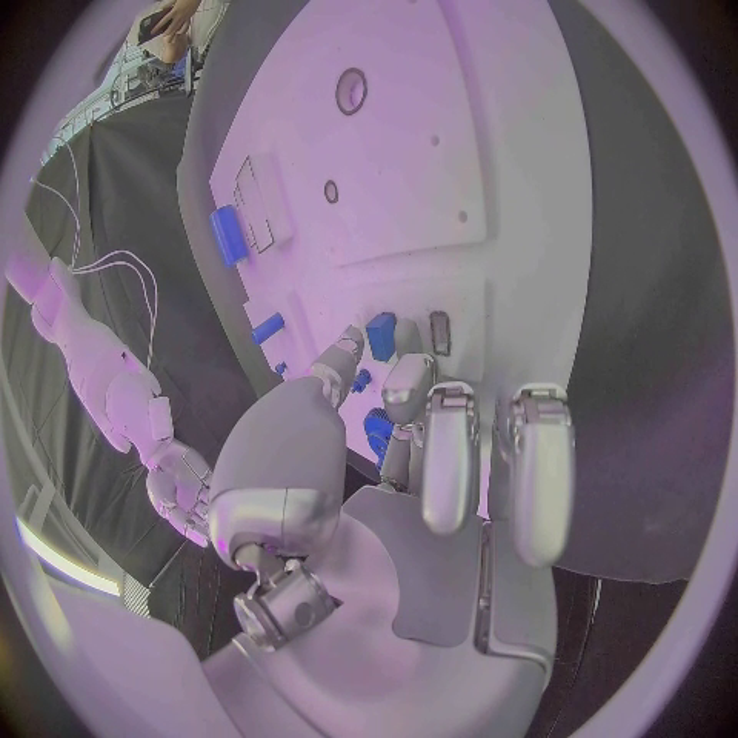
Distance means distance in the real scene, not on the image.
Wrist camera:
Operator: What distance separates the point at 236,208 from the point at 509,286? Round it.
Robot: Looks like 0.29 metres.
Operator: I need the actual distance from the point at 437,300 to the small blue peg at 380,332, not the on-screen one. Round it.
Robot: Just about 0.04 metres.
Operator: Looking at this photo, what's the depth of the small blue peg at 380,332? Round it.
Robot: It's about 0.13 metres away.
